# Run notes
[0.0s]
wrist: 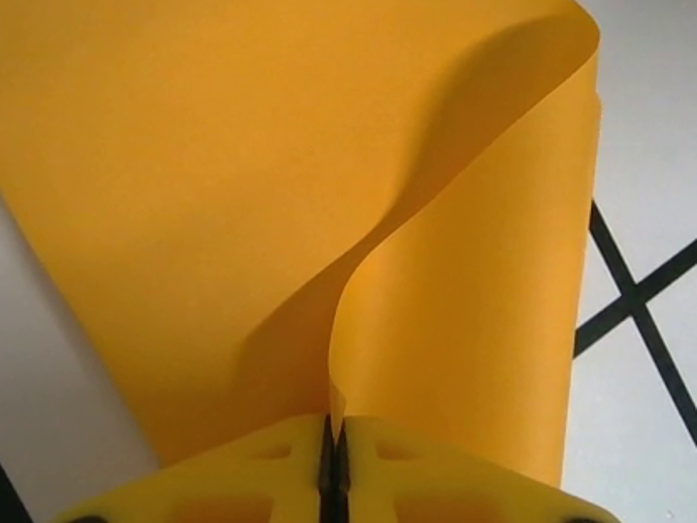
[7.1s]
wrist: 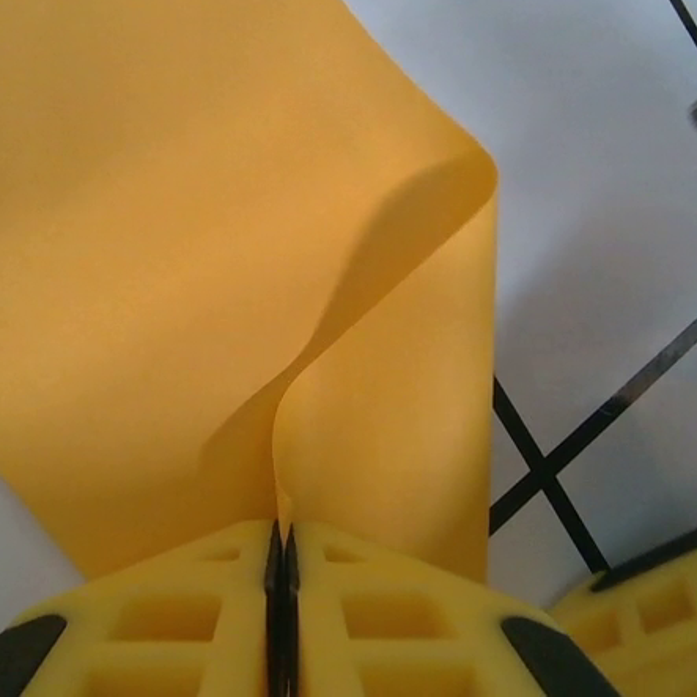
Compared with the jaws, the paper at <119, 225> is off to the left.
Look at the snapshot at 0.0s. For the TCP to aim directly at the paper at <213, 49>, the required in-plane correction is 2 centimetres to the left and 5 centimetres up.
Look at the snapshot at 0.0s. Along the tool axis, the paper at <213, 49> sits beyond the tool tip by 3 centimetres.
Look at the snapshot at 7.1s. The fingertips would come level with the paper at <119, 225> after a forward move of 2 centimetres.
